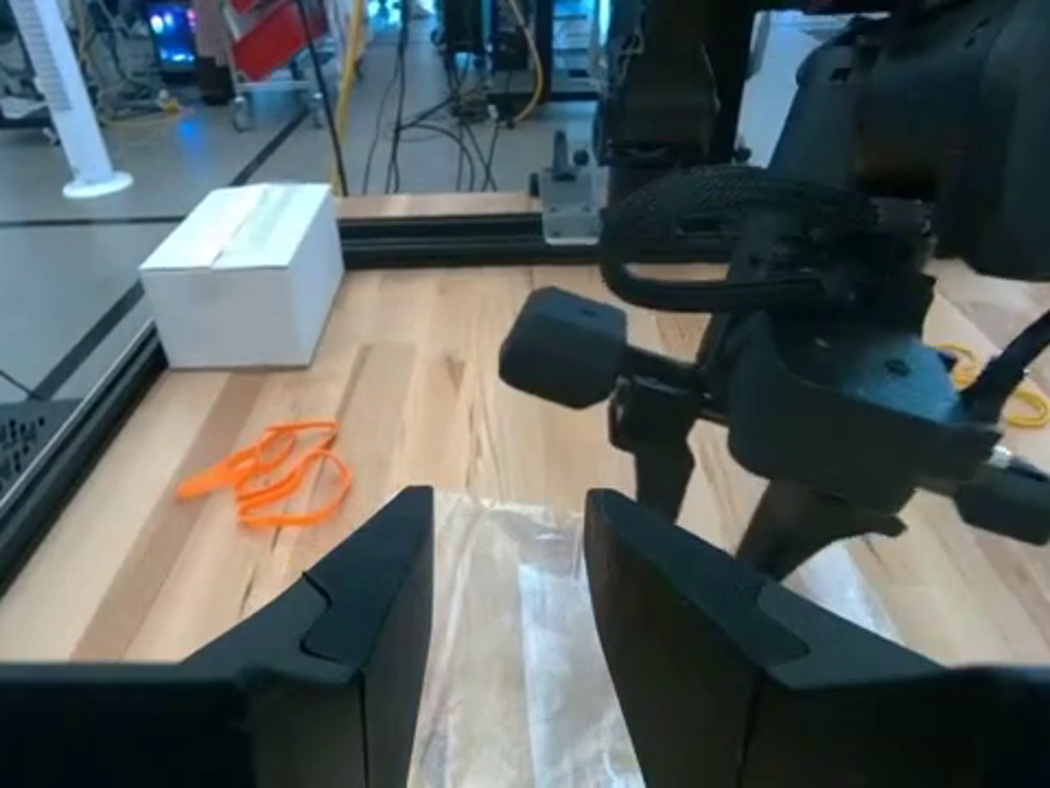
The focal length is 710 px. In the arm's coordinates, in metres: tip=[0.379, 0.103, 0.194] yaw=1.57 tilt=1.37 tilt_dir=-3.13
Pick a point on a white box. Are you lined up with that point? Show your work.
White box: pixel (243, 270)
Spot straight below the gripper: below the picture
Gap right in the picture ~ -0.153 m
Gap up in the picture ~ 0.353 m
Picture right, in the arm's axes = (cos(yaw), sin(yaw)) = (cos(1.57), sin(1.57)) = (0.001, 1.000)
Picture up, in the arm's axes = (-sin(yaw), cos(yaw)) = (-1.000, 0.001)
Move = gap right * picture right + gap up * picture up = -0.153 * (0.001, 1.000) + 0.353 * (-1.000, 0.001) = (-0.353, -0.153) m
New position = tip + move = (0.379, 0.103) + (-0.353, -0.153) = (0.026, -0.050) m
Length of the move = sqrt((-0.353)**2 + (-0.153)**2) = 0.385 m
Lined up (within 0.02 m)? 0.385 >= 0.02, so no
